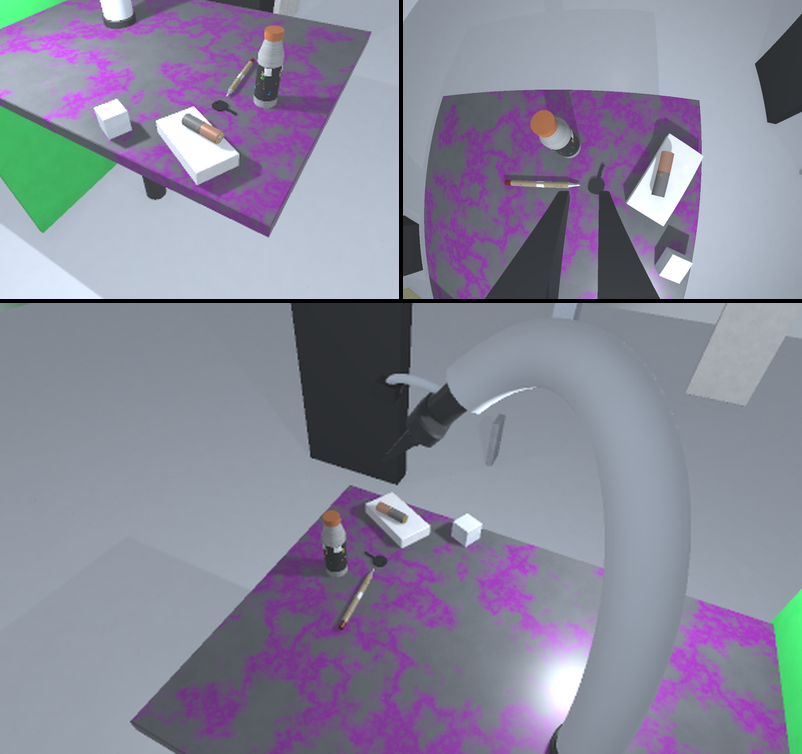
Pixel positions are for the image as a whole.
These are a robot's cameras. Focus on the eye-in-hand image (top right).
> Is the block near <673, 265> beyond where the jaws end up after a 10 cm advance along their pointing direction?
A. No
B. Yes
A
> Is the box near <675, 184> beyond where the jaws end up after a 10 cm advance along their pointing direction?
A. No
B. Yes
B
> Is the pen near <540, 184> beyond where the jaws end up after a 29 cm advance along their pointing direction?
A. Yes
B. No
B
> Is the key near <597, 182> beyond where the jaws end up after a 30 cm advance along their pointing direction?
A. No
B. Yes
A
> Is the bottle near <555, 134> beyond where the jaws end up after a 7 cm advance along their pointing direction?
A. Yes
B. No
A
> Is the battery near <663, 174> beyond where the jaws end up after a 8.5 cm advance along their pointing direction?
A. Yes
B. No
A
